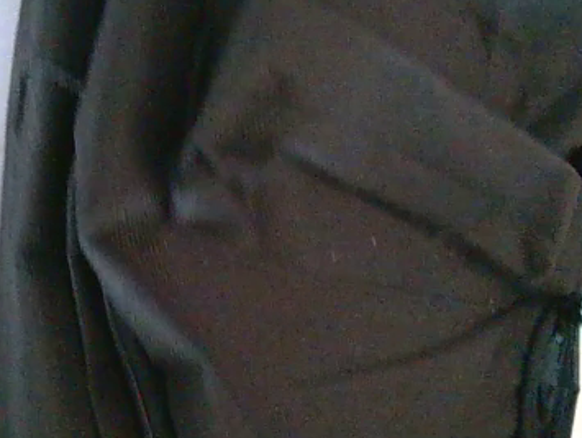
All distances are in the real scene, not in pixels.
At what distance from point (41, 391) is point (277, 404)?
3.81 inches

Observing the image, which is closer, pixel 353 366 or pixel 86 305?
pixel 86 305

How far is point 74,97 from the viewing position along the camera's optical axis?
0.157 metres

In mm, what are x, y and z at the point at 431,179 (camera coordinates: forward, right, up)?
(279, 58, 16)

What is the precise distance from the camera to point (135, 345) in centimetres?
17.2

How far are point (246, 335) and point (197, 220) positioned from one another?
1.84 inches

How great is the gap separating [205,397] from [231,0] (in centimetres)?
11.6

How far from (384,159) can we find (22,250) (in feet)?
0.487

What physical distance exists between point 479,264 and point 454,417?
74 mm

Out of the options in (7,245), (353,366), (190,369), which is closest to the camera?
(7,245)

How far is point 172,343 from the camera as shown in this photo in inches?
6.96

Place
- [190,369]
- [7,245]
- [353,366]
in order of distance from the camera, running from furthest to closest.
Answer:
1. [353,366]
2. [190,369]
3. [7,245]

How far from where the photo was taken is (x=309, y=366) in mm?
241

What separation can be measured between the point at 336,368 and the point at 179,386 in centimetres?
9.0

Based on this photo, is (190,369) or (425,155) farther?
(425,155)

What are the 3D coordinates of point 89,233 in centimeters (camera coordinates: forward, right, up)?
(15.7, -5.1, -0.4)

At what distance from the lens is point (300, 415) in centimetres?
23.7

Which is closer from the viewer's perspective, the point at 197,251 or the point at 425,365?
the point at 197,251

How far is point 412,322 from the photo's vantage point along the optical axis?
11.44 inches

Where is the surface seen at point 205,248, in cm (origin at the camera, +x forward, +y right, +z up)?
(19.9, -2.7, -0.9)

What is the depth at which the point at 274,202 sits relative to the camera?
219 millimetres

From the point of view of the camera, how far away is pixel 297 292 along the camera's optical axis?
0.772ft

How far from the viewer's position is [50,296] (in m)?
0.157
